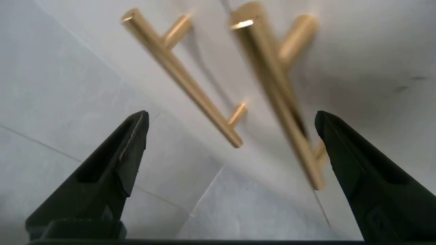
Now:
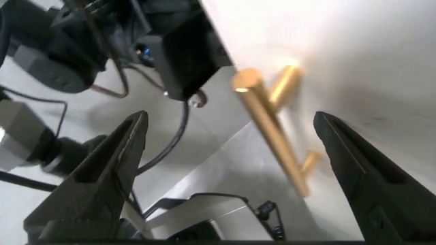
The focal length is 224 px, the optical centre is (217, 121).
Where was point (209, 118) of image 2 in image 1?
[168, 190]
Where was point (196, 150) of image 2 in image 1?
[162, 228]
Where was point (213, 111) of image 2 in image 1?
[171, 181]
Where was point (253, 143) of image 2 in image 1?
[224, 203]
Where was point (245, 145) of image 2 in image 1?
[216, 206]
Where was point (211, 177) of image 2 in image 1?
out of view
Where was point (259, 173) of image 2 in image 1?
[237, 238]
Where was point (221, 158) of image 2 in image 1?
[193, 229]
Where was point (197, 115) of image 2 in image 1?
[154, 191]
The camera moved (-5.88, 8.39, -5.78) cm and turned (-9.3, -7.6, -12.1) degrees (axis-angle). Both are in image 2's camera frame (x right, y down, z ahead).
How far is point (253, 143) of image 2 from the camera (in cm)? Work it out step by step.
In image 1: (224, 203)
Lens distortion: small
Corrected for the turn = (224, 203) rotated by (9.3, 7.6, 12.1) degrees = (240, 167)
Parallax in y = 167 − 143 = 24 px
Pixels from centre = 167 − 121 = 46 px
Depth = (focal length × move down − pixels from centre × move ahead) / parallax = (224 × 8.39 − 46 × (-5.78)) / 24 = (1879.36 − (-265.88)) / 24 = 2145.24 / 24 = 89.4 cm
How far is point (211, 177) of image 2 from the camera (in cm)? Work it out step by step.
In image 1: out of view, so can't triangulate
Depth ≈ 89.3 cm
